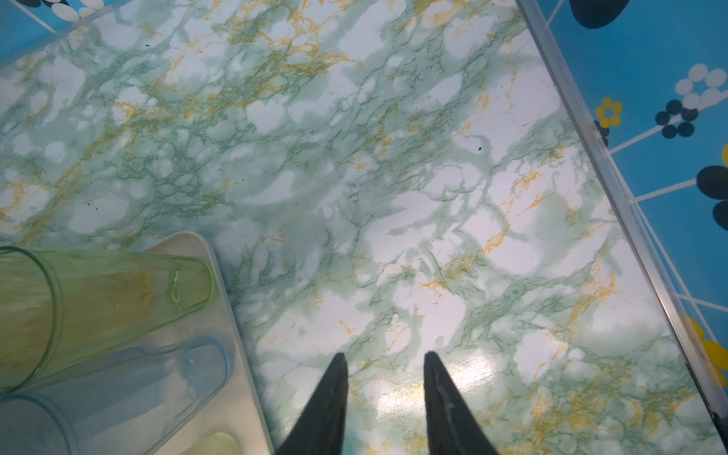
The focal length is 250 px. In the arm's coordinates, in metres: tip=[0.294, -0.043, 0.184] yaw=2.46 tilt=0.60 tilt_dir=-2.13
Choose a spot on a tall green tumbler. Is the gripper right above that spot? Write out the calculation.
Tall green tumbler: pixel (82, 302)
Spot straight below the gripper: (392, 298)
Gap right in the picture ≈ -0.197 m
Gap up in the picture ≈ 0.011 m
Picture right, in the arm's axes = (cos(yaw), sin(yaw)) = (cos(2.46), sin(2.46)) = (-0.777, 0.630)
Picture up, in the arm's axes = (-sin(yaw), cos(yaw)) = (-0.630, -0.777)
Move = gap right × picture right + gap up × picture up = -0.197 × (-0.777, 0.630) + 0.011 × (-0.630, -0.777) = (0.146, -0.133) m
New position = tip + move = (0.294, -0.043) + (0.146, -0.133) = (0.440, -0.176) m
Length of the move = √(0.146² + (-0.133)²) = 0.197 m
Lined up (within 0.02 m)? 0.197 ≥ 0.02, so no
